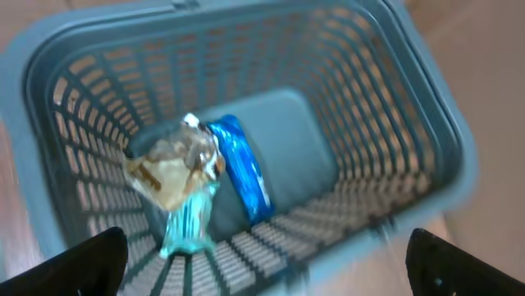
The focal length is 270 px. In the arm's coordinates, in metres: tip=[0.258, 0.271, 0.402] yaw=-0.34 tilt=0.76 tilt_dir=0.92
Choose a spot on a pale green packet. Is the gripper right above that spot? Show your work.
Pale green packet: pixel (186, 238)
Where the gripper would land: (199, 224)
Offset right in the picture ≈ -0.018 m
Offset up in the picture ≈ -0.020 m
Picture right, in the arm's axes = (cos(yaw), sin(yaw)) = (cos(-0.34), sin(-0.34)) = (0.943, -0.333)
Picture up, in the arm's axes = (-sin(yaw), cos(yaw)) = (0.333, 0.943)
Move = offset right × picture right + offset up × picture up = -0.018 × (0.943, -0.333) + (-0.020) × (0.333, 0.943) = (-0.024, -0.013) m
Target = tip + move = (0.258, 0.271) + (-0.024, -0.013) = (0.234, 0.258) m
Distance to move = √((-0.024)² + (-0.013)²) = 0.027 m
Lined up (within 0.02 m)? 0.027 ≥ 0.02, so no
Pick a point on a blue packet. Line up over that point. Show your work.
Blue packet: pixel (243, 169)
Where the gripper would land: (199, 224)
Offset right in the picture ≈ 0.068 m
Offset up in the picture ≈ 0.092 m
Picture right, in the arm's axes = (cos(yaw), sin(yaw)) = (cos(-0.34), sin(-0.34)) = (0.943, -0.333)
Picture up, in the arm's axes = (-sin(yaw), cos(yaw)) = (0.333, 0.943)
Move = offset right × picture right + offset up × picture up = 0.068 × (0.943, -0.333) + 0.092 × (0.333, 0.943) = (0.095, 0.064) m
Target = tip + move = (0.258, 0.271) + (0.095, 0.064) = (0.353, 0.335) m
Distance to move = √(0.095² + 0.064²) = 0.115 m
Lined up before the move (within 0.02 m)? 0.115 ≥ 0.02, so no
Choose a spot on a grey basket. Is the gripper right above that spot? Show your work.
Grey basket: pixel (317, 68)
Where the gripper would land: (199, 224)
Offset right in the picture ≈ 0.183 m
Offset up in the picture ≈ 0.271 m
Picture right, in the arm's axes = (cos(yaw), sin(yaw)) = (cos(-0.34), sin(-0.34)) = (0.943, -0.333)
Picture up, in the arm's axes = (-sin(yaw), cos(yaw)) = (0.333, 0.943)
Move = offset right × picture right + offset up × picture up = 0.183 × (0.943, -0.333) + 0.271 × (0.333, 0.943) = (0.263, 0.195) m
Target = tip + move = (0.258, 0.271) + (0.263, 0.195) = (0.521, 0.466) m
Distance to move = √(0.263² + 0.195²) = 0.327 m
Lined up (within 0.02 m)? 0.327 ≥ 0.02, so no
